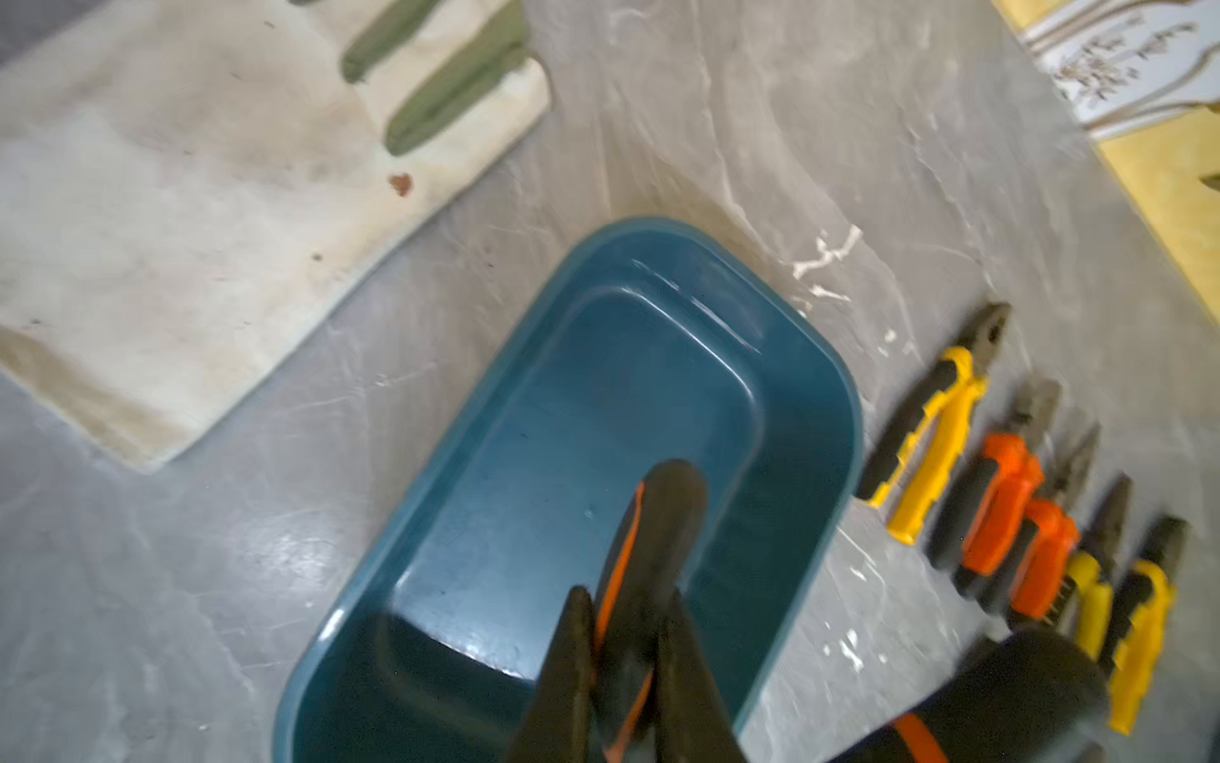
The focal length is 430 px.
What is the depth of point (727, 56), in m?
0.253
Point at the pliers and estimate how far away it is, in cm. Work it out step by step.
Pixel: (947, 395)
Endpoints: (907, 397), (969, 430)
Apparent size = √((969 - 907)² + (430 - 397)²) = 70 px
True size ≈ 4.7 cm
Depth = focal length × true size / apparent size = 430 × 4.7 / 70 = 28.9 cm
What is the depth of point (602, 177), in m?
0.230
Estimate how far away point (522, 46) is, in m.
0.210
